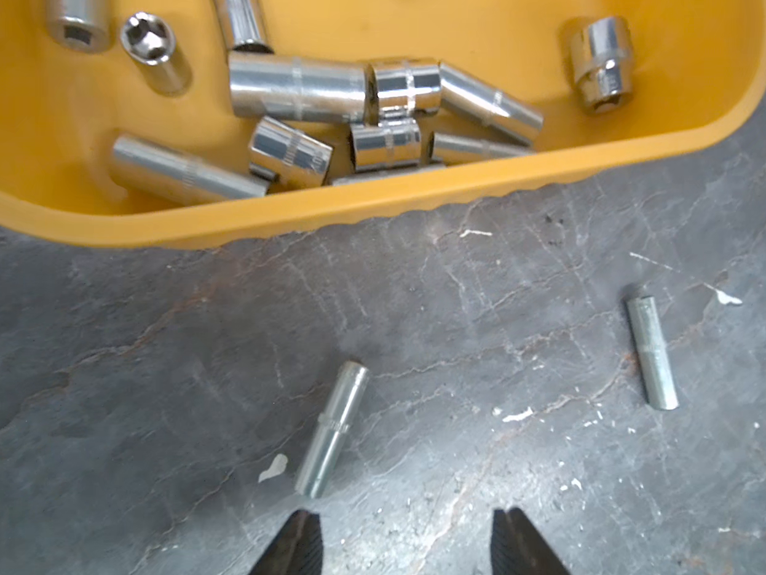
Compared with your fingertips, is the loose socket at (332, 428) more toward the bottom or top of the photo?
Top
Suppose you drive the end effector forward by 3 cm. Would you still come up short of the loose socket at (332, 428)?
Yes
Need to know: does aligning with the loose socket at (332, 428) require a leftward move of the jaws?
Yes
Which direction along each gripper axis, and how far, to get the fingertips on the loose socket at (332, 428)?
Left 2.7 cm, down 2.5 cm and forward 5.5 cm
